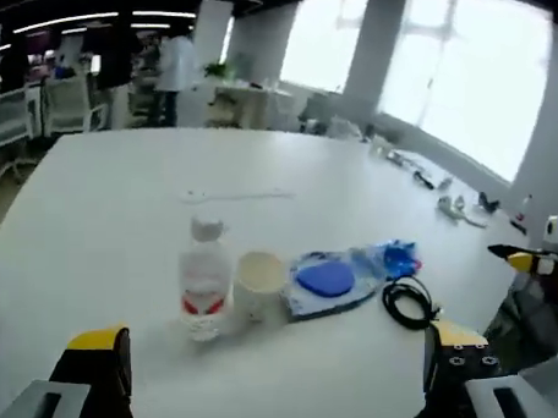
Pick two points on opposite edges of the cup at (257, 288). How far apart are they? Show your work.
True span ≈ 9.0 cm
Opposite edges: (252, 319), (265, 252)
Span in pixels = √((265 - 252)² + (319 - 252)²) = 68 px
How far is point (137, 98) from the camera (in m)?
2.294
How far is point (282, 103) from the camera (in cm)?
322.8
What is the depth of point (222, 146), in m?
0.905
